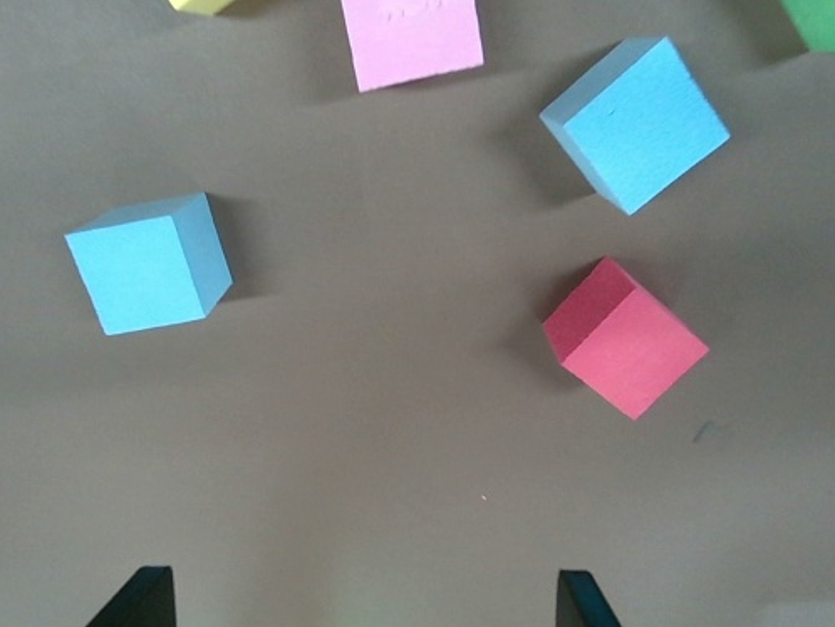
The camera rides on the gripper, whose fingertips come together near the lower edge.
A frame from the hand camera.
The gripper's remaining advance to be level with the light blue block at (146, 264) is 19 cm.
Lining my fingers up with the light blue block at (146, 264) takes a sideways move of 13 cm to the left.
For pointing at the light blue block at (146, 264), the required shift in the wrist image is up.
